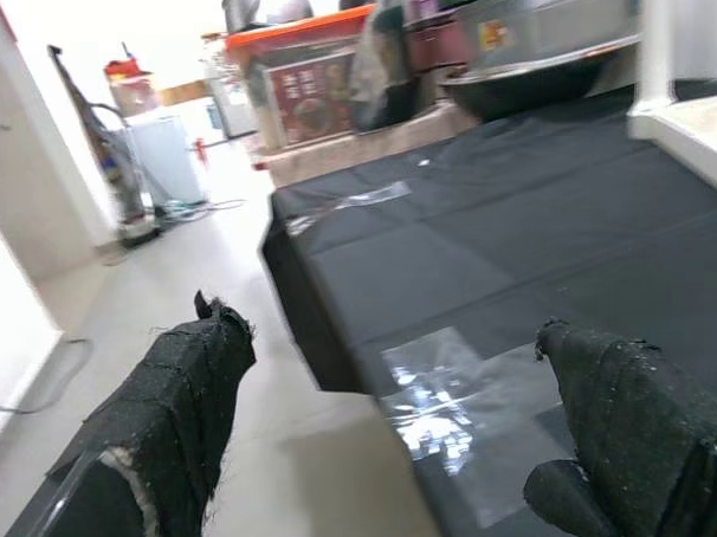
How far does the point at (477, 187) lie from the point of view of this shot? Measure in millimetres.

Approx. 590 millimetres

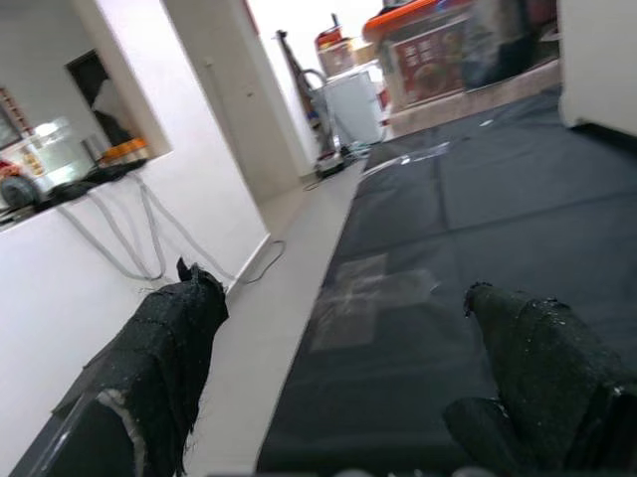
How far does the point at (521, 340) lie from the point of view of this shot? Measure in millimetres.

Approx. 81 millimetres

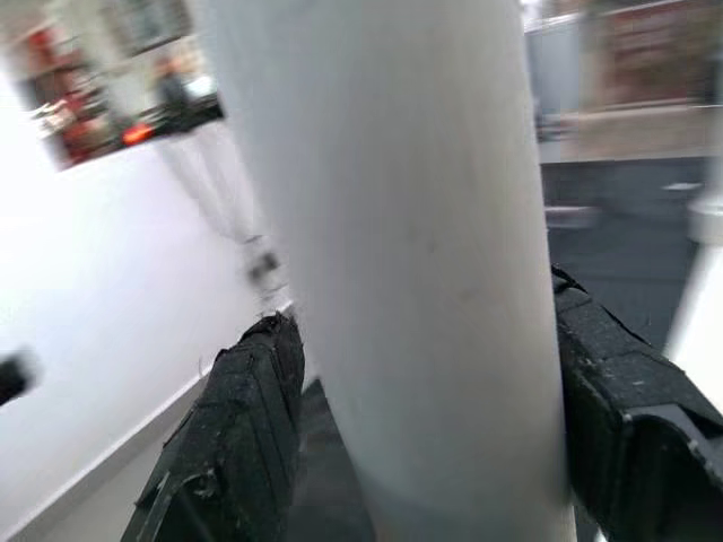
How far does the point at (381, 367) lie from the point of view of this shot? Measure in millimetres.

Approx. 57 millimetres

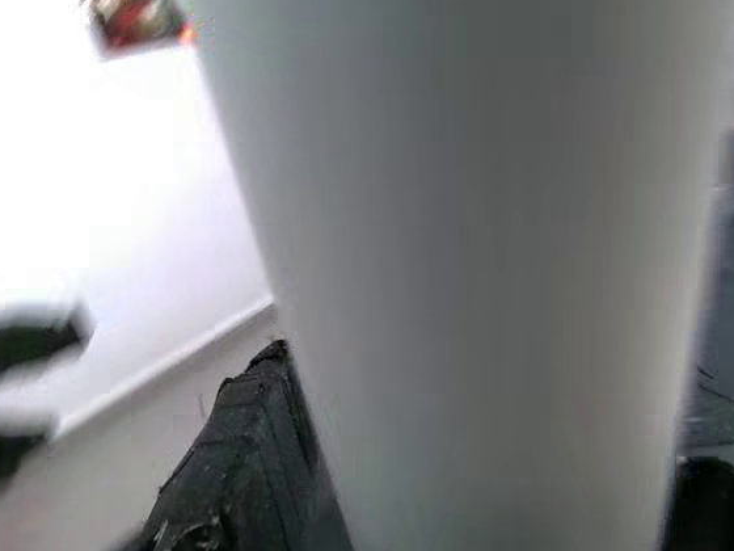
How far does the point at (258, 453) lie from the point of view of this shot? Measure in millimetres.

Approx. 67 millimetres

